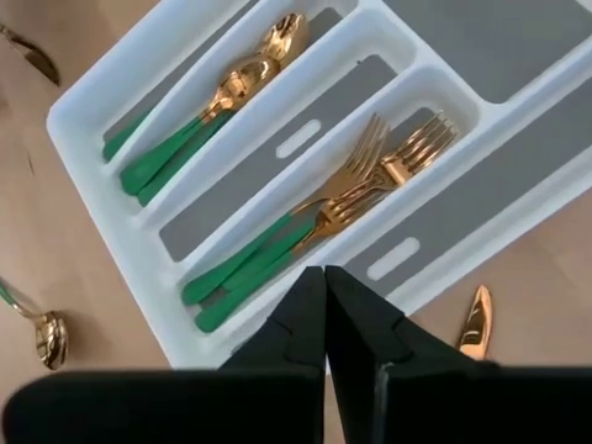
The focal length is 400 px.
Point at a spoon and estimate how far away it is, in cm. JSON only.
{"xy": [48, 322], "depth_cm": 35.8}
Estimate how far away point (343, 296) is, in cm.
8.5
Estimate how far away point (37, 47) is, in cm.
43.5
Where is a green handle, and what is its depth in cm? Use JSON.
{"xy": [216, 313], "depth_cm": 31.5}
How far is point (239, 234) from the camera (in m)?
0.32
